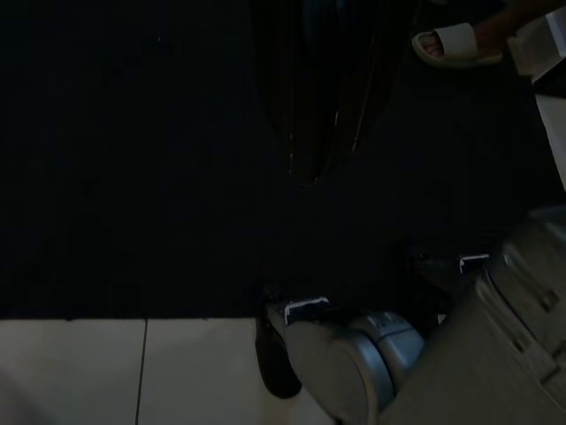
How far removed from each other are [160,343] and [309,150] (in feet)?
1.77

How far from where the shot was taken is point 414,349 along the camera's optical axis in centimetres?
25.0

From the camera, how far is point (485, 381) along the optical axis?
0.16m

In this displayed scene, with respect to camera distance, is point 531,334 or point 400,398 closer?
point 531,334

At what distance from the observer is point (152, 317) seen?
55.4 centimetres

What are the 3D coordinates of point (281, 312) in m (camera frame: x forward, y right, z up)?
(0.463, -0.001, -0.124)

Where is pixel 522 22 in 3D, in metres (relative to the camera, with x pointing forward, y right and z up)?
(0.834, 0.576, 0.469)

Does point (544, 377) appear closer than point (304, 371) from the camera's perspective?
Yes

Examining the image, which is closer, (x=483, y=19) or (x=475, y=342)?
(x=475, y=342)

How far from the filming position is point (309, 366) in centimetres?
34.6

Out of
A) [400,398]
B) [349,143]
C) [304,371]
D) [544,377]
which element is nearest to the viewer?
[349,143]

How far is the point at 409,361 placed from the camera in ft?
0.79

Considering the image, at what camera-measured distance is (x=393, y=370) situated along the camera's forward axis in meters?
0.24

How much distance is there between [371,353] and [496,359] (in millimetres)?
119

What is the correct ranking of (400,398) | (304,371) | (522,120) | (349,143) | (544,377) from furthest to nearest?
(522,120)
(304,371)
(400,398)
(544,377)
(349,143)

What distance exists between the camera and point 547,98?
3.159 feet

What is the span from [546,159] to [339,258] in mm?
657

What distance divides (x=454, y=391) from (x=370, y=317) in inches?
4.47

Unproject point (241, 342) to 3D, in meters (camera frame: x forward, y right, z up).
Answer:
(0.568, -0.065, -0.200)

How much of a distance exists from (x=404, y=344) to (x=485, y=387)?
9.7cm

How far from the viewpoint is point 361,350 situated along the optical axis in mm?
263

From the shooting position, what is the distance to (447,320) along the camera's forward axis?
7.11 inches

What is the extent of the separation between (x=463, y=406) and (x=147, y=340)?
0.48 meters
